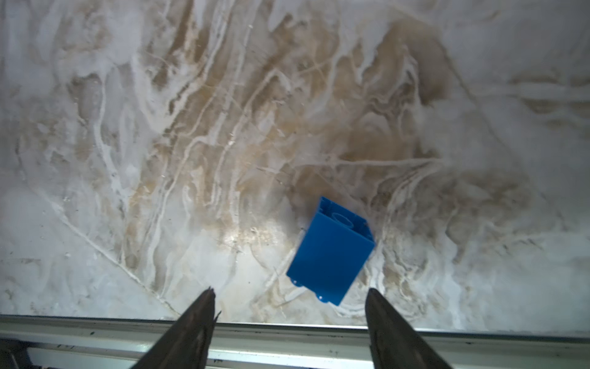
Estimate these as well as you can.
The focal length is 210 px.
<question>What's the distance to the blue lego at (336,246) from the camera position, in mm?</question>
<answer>102 millimetres.</answer>
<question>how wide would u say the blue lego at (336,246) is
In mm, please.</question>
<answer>31 millimetres.</answer>
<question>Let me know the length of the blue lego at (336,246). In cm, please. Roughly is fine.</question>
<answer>5 centimetres.</answer>
